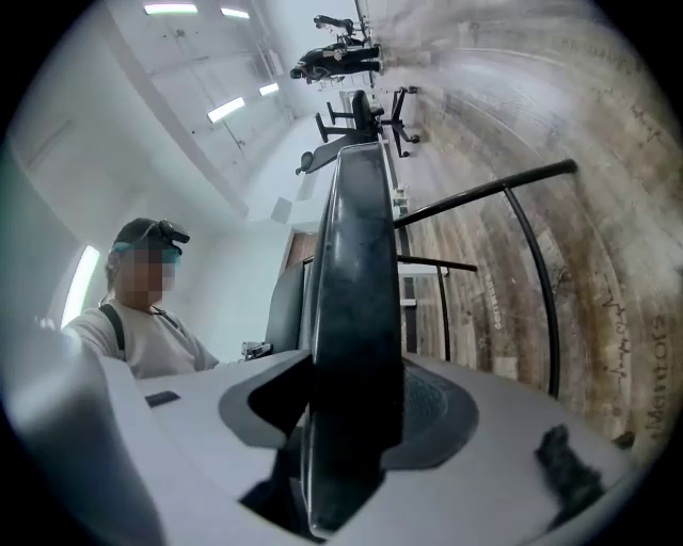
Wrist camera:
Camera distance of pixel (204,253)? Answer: 7.7 feet
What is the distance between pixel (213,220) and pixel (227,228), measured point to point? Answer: 0.9 feet
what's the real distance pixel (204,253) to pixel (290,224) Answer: 6.0 feet
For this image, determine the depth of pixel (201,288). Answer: 6.5 feet
